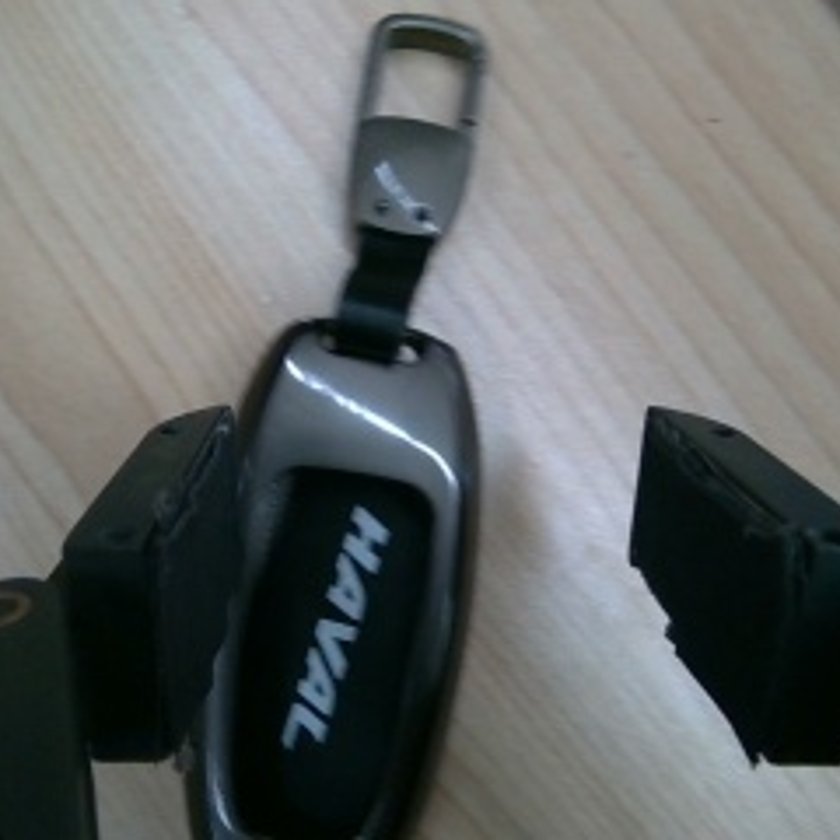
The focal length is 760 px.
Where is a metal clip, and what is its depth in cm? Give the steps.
Location: (414, 152)
Edge pixels: (357, 117), (472, 133)
Size in pixels = √((472 − 357)² + (133 − 117)²) = 116 px
True size ≈ 2.0 cm
Distance from the camera = focal length × true size ÷ size in pixels = 760 × 2.0 ÷ 116 = 13.1 cm
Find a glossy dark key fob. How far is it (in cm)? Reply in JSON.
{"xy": [316, 743], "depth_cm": 10.6}
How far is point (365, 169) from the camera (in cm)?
12.8
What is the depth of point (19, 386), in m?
0.13
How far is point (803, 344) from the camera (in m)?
0.14
